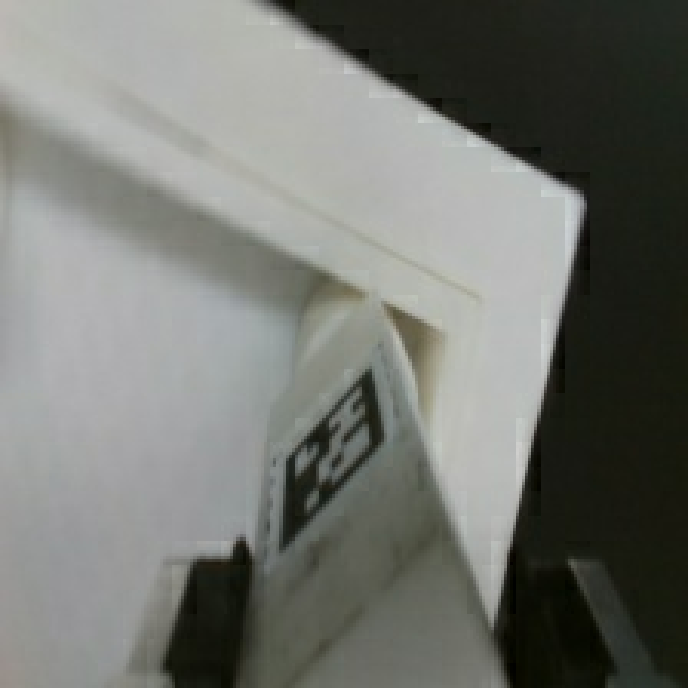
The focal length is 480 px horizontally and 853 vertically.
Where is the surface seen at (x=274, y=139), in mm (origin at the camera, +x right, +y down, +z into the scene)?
(-17, -26, 113)

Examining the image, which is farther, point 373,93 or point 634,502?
point 634,502

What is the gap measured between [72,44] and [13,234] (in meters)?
0.049

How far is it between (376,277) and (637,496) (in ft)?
0.350

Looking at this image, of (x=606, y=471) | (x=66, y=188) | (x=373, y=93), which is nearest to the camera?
(x=373, y=93)

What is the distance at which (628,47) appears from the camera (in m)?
0.143

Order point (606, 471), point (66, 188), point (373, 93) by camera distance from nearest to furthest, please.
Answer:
point (373, 93) → point (66, 188) → point (606, 471)

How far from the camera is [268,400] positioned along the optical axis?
0.150m

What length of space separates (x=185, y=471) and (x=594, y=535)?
135mm

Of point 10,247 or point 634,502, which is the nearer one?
point 10,247

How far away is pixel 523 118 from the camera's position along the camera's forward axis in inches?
5.65

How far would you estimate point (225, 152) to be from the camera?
0.113 metres

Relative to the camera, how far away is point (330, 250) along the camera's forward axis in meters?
0.117

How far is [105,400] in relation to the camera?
0.482 ft

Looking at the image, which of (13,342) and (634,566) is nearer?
(13,342)

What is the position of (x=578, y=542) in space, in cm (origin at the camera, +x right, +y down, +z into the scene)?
(7.7, 3.8, 16.4)

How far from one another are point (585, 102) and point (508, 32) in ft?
0.087

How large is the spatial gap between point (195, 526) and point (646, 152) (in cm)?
15.3

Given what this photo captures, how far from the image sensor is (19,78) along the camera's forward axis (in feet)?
0.357

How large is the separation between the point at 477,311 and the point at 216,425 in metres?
0.081

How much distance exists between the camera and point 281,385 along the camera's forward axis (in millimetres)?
149

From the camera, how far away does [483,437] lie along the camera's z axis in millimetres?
126

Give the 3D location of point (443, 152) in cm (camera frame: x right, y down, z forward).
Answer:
(2.2, -2.5, 11.5)
